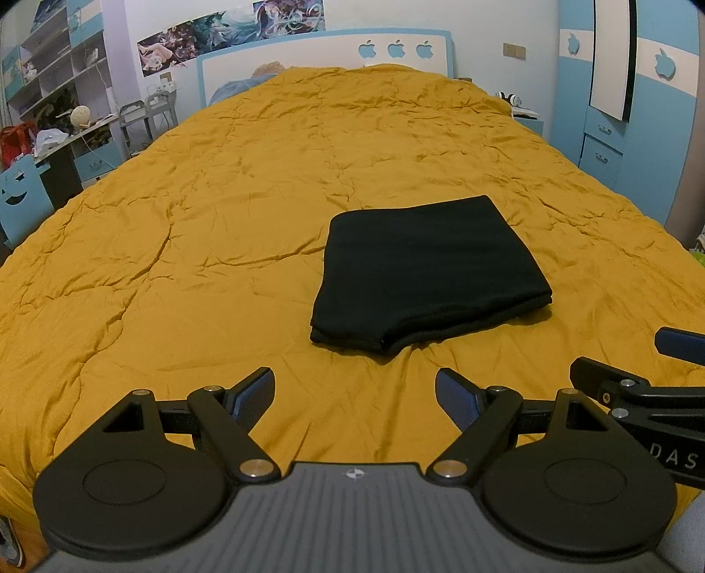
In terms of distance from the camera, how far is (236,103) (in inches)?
49.64

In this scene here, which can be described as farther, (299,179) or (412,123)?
(412,123)

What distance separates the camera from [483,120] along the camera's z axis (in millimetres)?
1083

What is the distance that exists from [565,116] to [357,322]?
2404 millimetres

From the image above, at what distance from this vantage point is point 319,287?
14.22 inches

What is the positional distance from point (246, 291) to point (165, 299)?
0.104 meters

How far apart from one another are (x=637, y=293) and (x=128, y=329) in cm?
61.7

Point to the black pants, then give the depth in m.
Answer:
(427, 273), 0.344 m

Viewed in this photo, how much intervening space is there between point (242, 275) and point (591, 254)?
1.564 ft

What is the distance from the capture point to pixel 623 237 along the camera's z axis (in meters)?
0.429

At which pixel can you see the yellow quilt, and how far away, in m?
[220, 229], 0.502 m

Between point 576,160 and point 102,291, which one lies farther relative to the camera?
point 576,160

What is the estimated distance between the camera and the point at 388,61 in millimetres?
1651

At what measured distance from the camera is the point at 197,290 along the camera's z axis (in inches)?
14.62

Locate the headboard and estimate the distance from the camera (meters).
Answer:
[326,57], 1.640 meters

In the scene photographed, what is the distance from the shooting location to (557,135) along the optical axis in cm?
189.0

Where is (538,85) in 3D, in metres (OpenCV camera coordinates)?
(1.283, -1.514, 1.736)

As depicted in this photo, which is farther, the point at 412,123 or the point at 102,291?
the point at 412,123

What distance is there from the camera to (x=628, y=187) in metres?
1.284

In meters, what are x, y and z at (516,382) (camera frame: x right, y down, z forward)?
(0.128, 0.065, 0.241)
